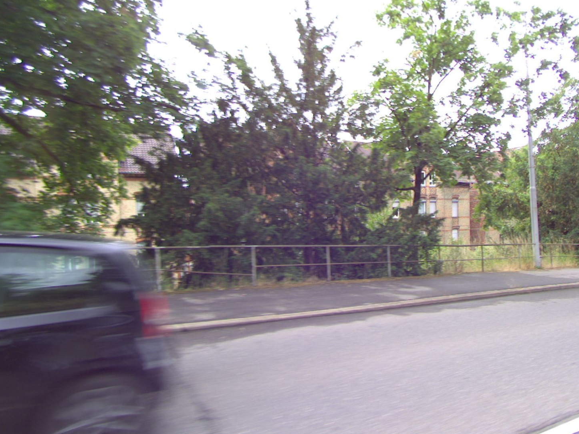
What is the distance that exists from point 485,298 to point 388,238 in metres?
3.49

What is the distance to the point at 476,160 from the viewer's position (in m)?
12.6

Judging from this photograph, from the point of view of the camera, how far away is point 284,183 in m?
11.9

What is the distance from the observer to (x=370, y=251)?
10449mm

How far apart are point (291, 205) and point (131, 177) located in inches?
850

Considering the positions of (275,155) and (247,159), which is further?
(275,155)

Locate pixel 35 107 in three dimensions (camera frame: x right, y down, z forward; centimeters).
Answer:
(-708, -294, 1173)

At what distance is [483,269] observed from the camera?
12418 millimetres

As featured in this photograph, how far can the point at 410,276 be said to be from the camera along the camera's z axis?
10.4 m

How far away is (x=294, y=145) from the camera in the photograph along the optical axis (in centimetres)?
1075

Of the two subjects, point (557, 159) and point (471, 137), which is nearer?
point (471, 137)

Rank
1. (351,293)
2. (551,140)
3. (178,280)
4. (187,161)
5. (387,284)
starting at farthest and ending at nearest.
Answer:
(551,140) → (187,161) → (387,284) → (351,293) → (178,280)

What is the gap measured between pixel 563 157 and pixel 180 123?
53.7 ft

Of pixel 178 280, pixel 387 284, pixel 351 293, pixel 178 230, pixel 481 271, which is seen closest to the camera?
pixel 178 280

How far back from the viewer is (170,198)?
375 inches

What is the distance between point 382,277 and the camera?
10338mm

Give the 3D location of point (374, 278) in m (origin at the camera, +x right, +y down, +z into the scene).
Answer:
(2.24, 1.54, 10.15)

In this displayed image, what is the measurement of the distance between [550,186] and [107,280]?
62.3 ft

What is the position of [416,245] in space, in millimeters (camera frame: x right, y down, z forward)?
(3862, 836, 11667)

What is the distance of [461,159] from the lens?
1245cm

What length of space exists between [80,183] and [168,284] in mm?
12132

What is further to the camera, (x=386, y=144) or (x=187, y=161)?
(x=386, y=144)

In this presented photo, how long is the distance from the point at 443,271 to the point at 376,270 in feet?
7.20
